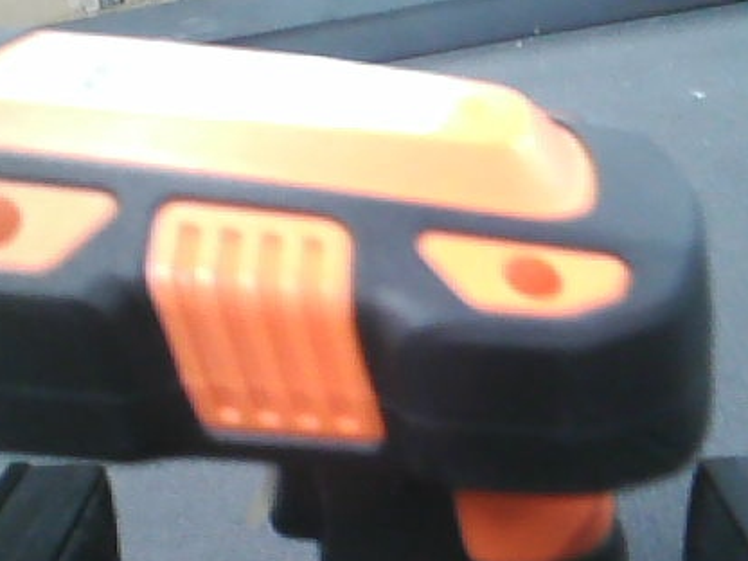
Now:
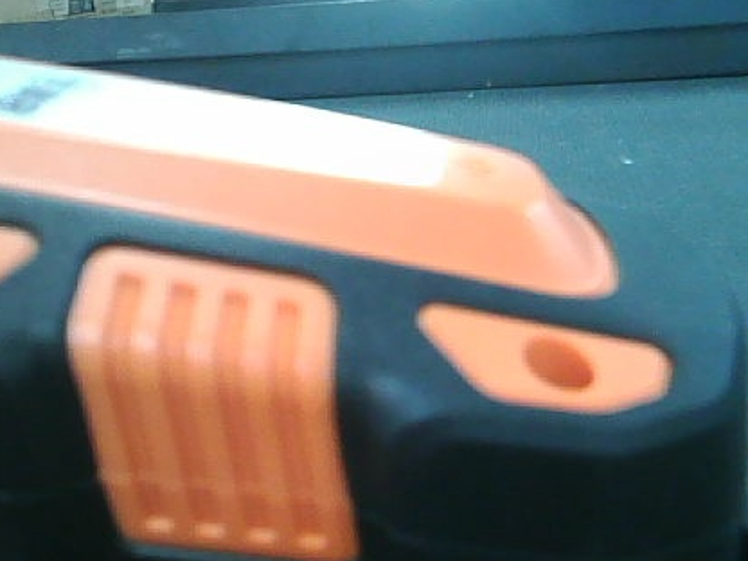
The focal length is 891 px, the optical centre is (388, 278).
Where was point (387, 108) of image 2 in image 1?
[438, 65]
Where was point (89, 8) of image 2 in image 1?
[118, 0]
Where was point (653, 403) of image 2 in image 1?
moved
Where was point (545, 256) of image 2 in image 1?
moved
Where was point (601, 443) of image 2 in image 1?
moved
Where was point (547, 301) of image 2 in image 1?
moved
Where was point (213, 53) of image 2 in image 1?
[250, 31]
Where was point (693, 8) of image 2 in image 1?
out of view
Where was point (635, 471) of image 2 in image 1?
on the gripper
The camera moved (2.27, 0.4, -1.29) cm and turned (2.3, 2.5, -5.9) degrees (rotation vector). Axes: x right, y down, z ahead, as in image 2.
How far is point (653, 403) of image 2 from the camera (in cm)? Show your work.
In image 1: it moved, so can't triangulate
Estimated depth ≈ 6.5 cm
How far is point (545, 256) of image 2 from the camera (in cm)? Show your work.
In image 1: it moved, so can't triangulate
Estimated depth ≈ 7.8 cm
